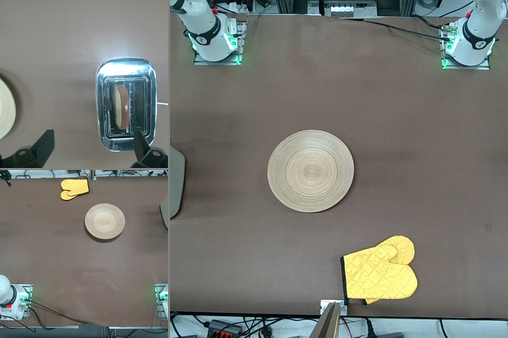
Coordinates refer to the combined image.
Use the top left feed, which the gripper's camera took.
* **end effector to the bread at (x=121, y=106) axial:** 12.9 cm
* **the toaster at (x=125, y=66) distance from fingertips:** 20.3 cm
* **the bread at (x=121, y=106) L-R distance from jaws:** 5.0 cm to the right
